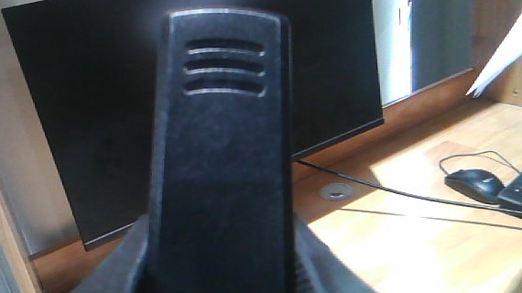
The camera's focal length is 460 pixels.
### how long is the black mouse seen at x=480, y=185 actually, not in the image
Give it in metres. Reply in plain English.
Lengthwise, the black mouse seen at x=480, y=185 comes in at around 0.10 m.

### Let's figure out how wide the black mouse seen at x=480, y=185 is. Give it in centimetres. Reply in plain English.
For the black mouse seen at x=480, y=185, the width is 5 cm.

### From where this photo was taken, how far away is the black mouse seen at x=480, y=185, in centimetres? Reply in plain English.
The black mouse seen at x=480, y=185 is at a depth of 79 cm.

